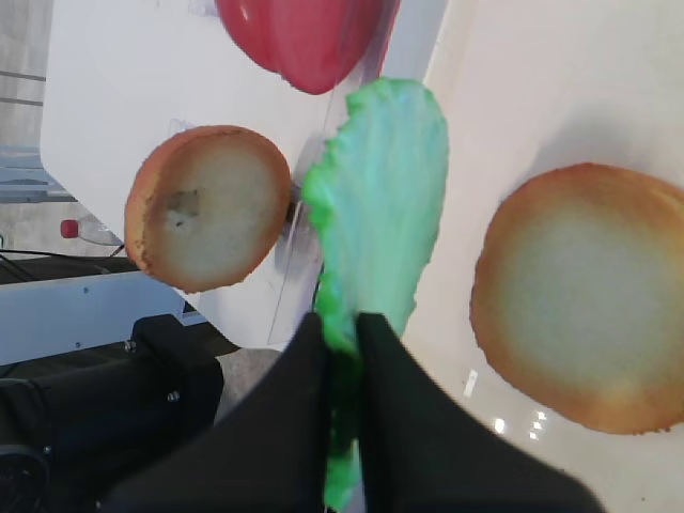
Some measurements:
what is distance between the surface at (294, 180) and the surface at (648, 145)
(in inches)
Roughly 7.9 in.
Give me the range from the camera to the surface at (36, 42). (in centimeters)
Roughly 276.2 cm.
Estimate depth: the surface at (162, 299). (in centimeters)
Roughly 98.9 cm.
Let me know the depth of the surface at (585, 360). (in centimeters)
Roughly 19.2 cm.
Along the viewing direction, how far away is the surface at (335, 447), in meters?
Roughly 0.110 m.
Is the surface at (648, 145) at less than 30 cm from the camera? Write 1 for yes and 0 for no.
1
